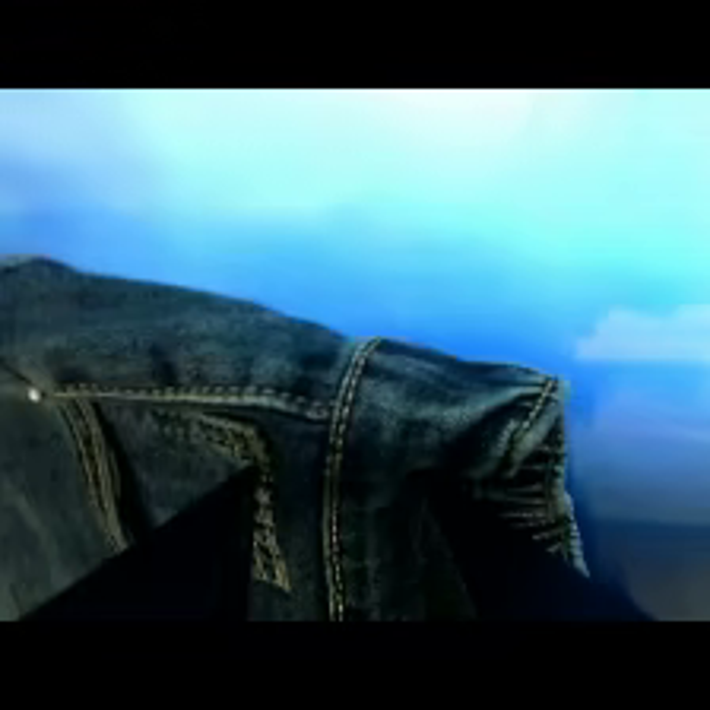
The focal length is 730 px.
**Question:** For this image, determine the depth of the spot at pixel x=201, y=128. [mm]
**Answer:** 154 mm

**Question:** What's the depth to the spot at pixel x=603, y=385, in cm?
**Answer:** 15.5 cm

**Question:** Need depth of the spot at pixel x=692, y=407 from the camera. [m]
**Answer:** 0.153 m

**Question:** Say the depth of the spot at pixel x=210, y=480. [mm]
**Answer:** 182 mm

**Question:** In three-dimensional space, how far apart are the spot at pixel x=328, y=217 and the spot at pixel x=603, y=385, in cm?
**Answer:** 6.9 cm

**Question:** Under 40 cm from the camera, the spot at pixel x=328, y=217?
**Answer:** yes

